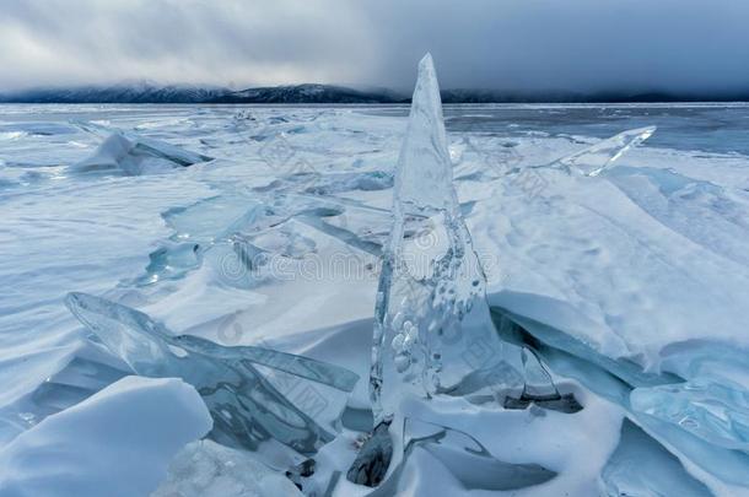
Question: What distance is there between the triangular ice shard located at 429,273 and the broken ice block located at 222,379 (metres)? Tell me briefly.
Answer: roughly 0.62 m

Question: Could you estimate how far the broken ice block located at 222,379 is from the camera (metres)? Tell me briefly.
Answer: Looks like 1.44 m.

Question: From the camera, how far is the triangular ice shard located at 429,273 (metres)? Answer in a sentence.
Answer: The camera is 1.56 m from the triangular ice shard located at 429,273.

Question: Tell me the distance from the camera to the spot at 332,416. Give it in metres. Answer in a sentence.
Answer: It's 1.43 m away.

Question: camera to the spot at 305,339 distance pls
Give it in metres. Answer in a sentence.
Answer: Its depth is about 1.78 m.

Question: depth of the spot at 166,423
Give it in metres. Answer in a sentence.
Answer: I'd say 1.19 m.

